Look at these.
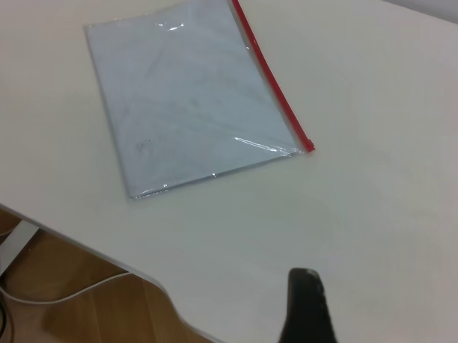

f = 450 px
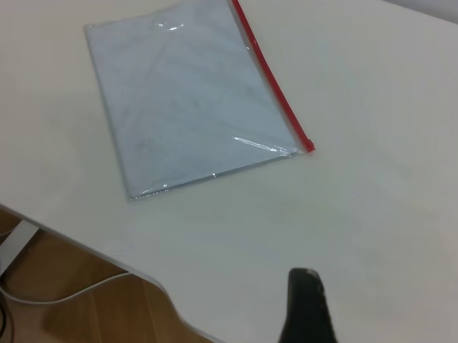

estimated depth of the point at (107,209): 52 centimetres
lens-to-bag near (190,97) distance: 61 centimetres
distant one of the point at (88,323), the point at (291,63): the point at (88,323)
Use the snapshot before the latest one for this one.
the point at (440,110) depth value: 61 centimetres
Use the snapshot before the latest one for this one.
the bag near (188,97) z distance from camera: 61 centimetres
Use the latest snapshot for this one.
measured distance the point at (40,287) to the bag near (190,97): 93 centimetres
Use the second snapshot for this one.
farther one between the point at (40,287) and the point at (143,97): the point at (40,287)
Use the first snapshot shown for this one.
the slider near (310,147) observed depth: 57 centimetres
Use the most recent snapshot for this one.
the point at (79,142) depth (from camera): 57 centimetres
